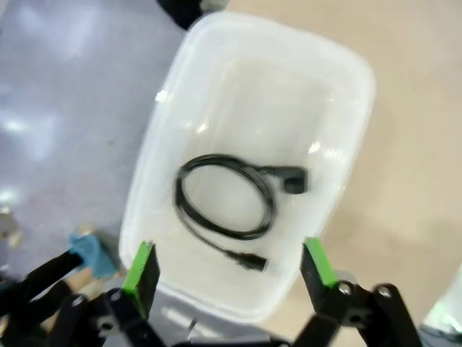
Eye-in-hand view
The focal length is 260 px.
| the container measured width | 225 mm |
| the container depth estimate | 349 mm |
